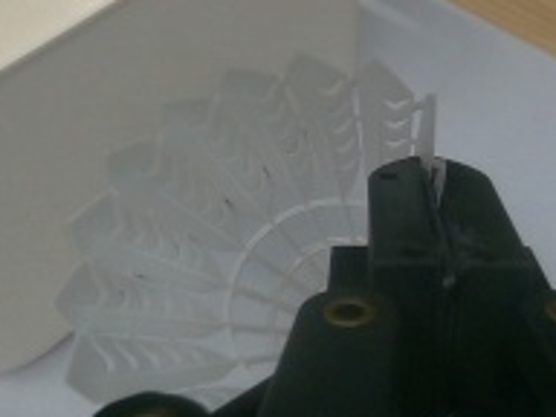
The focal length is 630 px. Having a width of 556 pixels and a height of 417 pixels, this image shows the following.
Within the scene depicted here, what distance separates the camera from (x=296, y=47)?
0.274 metres

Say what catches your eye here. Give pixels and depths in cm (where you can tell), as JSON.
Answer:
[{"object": "skirt", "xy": [227, 236]}, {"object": "bin wall", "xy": [39, 79], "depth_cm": 18.5}]

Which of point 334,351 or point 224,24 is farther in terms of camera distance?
point 224,24

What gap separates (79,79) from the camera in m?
0.196

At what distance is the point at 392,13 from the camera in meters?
0.386

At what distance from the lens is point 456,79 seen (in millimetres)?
350

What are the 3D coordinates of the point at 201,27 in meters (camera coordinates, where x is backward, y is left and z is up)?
(-0.220, 0.026, 0.063)

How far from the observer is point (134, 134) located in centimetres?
23.0

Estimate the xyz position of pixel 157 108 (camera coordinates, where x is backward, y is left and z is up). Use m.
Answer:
(-0.230, 0.042, 0.036)

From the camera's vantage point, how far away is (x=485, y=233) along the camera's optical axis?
0.279 ft

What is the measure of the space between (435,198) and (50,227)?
0.548ft

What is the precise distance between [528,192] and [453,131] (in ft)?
0.174

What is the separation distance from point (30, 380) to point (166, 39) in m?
0.164

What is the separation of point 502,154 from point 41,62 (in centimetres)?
22.9

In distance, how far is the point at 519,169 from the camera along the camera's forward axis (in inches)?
12.33

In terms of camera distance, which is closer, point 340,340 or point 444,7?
point 340,340

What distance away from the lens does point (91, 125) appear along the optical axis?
212mm

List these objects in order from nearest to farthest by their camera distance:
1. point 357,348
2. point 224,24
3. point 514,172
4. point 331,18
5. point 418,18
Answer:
point 357,348
point 224,24
point 331,18
point 514,172
point 418,18
